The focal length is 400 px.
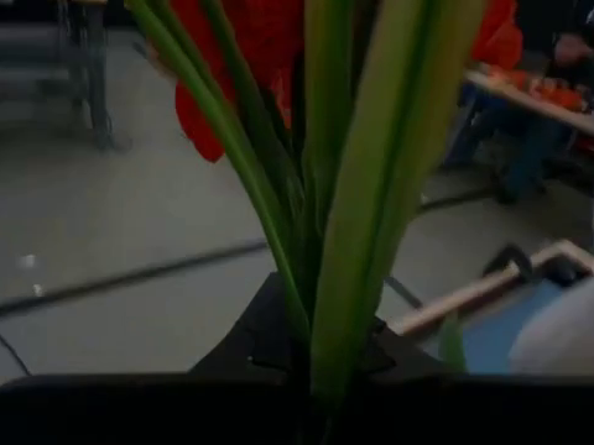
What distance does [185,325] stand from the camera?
146.0 cm

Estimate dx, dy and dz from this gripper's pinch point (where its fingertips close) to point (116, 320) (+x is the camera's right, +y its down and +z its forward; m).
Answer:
(-0.654, 0.336, 1.288)

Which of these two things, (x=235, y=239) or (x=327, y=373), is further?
(x=235, y=239)

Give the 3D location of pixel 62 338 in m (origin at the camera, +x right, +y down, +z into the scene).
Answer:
(-0.792, 0.391, 1.286)

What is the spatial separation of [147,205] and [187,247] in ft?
1.241

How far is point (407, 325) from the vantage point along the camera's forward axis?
20.18 inches

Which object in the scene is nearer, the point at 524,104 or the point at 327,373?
the point at 327,373

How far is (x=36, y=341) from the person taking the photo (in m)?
1.249

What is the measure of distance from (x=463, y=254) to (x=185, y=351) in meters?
1.715

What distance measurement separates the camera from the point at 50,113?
7.928 feet

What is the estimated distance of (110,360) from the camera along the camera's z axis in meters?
1.271

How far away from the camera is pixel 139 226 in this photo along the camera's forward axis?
1848 mm

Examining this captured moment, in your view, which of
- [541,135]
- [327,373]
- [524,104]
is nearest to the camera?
[327,373]

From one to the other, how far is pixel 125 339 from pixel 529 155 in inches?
122.46

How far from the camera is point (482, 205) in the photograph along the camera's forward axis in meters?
3.015

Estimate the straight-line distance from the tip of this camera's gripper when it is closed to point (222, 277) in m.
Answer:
1.657

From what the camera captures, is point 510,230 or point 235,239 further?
point 510,230

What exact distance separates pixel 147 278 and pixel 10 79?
144.0cm

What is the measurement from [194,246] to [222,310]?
398 mm

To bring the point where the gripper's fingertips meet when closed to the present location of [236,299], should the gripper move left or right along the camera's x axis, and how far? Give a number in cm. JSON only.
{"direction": "left", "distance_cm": 25.1}

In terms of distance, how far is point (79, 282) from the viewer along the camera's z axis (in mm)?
1494

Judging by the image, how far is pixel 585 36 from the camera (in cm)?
355.5

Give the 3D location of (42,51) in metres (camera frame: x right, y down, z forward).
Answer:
(-1.307, -0.882, 1.957)

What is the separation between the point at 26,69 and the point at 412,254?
2.320 meters

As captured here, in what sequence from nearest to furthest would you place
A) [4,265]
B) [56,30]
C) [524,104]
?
[4,265]
[56,30]
[524,104]

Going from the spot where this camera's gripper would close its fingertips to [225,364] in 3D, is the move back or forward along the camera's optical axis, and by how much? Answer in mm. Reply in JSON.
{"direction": "back", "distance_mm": 50}

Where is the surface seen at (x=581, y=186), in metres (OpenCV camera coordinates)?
(2.556, -0.329, 3.790)
